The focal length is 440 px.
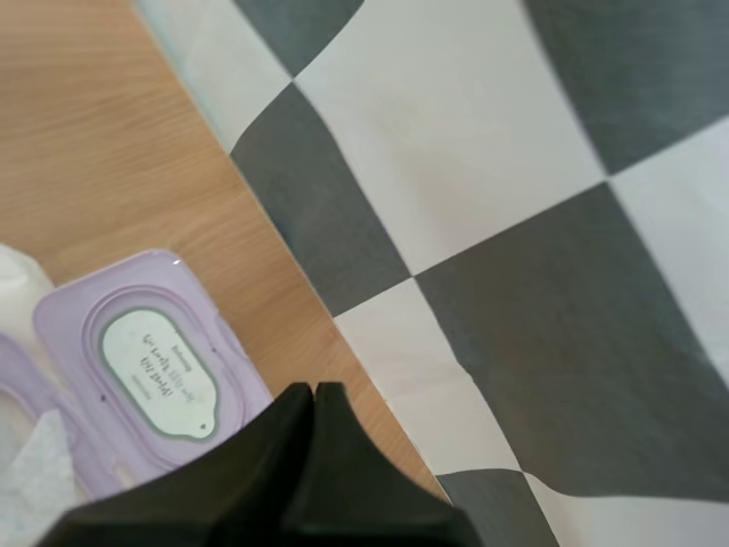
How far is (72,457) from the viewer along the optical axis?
164 mm

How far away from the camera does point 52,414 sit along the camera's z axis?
166 mm

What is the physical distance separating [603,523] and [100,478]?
0.268m

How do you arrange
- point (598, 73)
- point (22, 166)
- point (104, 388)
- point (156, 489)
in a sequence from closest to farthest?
point (156, 489)
point (598, 73)
point (104, 388)
point (22, 166)

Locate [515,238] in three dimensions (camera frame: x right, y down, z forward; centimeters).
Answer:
(7.4, -2.0, 22.1)

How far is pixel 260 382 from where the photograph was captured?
225 mm

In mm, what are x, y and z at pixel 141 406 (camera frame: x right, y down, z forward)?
(-98, 56, 191)

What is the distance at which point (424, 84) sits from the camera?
234 millimetres

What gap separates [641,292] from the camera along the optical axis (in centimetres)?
18.0

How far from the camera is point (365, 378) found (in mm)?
356

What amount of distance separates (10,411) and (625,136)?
9.68 inches

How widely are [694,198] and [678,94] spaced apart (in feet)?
0.120

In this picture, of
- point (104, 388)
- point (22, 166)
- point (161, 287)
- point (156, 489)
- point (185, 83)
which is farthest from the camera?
point (185, 83)

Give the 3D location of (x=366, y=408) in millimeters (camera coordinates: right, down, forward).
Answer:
(-1, 103, 347)

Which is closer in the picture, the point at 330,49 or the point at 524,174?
the point at 524,174

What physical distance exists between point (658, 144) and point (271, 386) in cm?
25.7

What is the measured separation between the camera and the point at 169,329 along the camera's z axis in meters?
0.206

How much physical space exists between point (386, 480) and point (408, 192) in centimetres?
22.9

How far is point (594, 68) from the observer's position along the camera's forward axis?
16.3 centimetres

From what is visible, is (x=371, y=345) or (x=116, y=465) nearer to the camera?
(x=116, y=465)

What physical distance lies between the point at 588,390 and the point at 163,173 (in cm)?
29.9

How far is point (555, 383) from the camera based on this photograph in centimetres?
24.0
